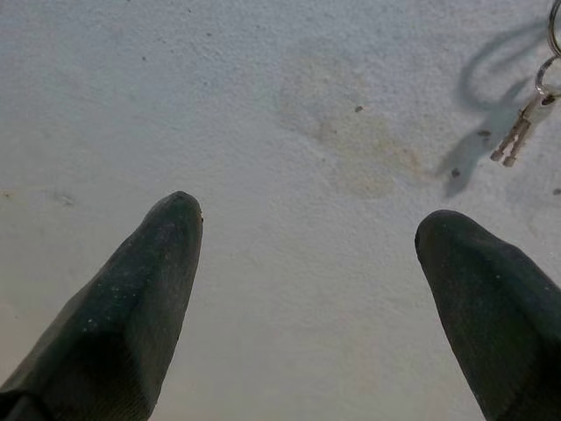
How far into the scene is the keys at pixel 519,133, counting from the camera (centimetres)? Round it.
18 centimetres
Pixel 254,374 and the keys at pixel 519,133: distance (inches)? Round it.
12 inches
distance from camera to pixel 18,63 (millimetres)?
245 millimetres
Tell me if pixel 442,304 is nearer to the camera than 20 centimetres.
Yes
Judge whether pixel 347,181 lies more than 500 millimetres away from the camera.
No
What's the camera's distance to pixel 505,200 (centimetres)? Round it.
20 centimetres
